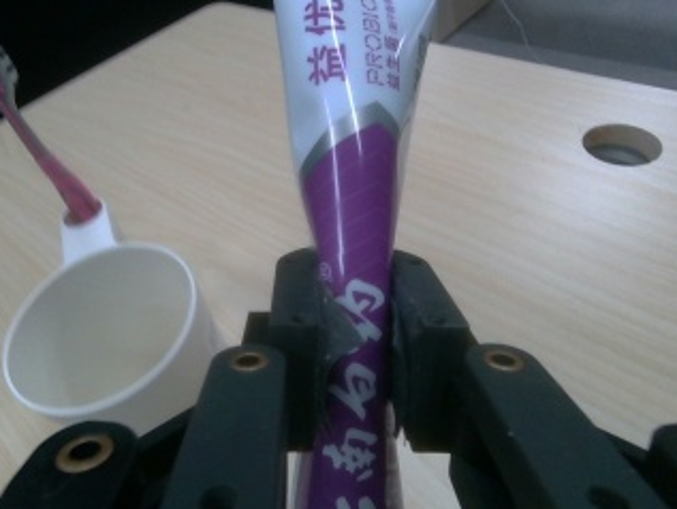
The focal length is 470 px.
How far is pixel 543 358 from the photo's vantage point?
0.250 meters

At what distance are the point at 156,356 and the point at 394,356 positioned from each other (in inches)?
7.64

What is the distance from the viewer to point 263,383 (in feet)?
0.206

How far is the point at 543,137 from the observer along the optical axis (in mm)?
367

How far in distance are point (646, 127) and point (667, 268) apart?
0.139 meters

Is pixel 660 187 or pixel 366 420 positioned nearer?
pixel 366 420

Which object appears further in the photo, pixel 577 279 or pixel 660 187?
pixel 660 187

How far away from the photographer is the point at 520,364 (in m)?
0.070

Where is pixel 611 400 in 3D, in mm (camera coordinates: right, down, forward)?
(131, 70, 232)

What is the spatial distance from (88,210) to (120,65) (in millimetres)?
410

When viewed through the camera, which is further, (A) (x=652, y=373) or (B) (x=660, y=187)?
(B) (x=660, y=187)

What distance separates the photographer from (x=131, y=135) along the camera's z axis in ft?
1.423

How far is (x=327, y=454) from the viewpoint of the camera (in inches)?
3.23

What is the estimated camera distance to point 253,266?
312mm

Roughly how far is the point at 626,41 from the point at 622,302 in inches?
71.37

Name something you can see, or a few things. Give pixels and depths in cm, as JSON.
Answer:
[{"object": "pink toothbrush", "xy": [65, 182], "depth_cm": 20.3}, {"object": "white cup", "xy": [103, 343], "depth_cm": 21.4}]

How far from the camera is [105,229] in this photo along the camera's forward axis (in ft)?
0.680

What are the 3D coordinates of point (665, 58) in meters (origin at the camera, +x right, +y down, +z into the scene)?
(1.060, -0.638, 1.587)
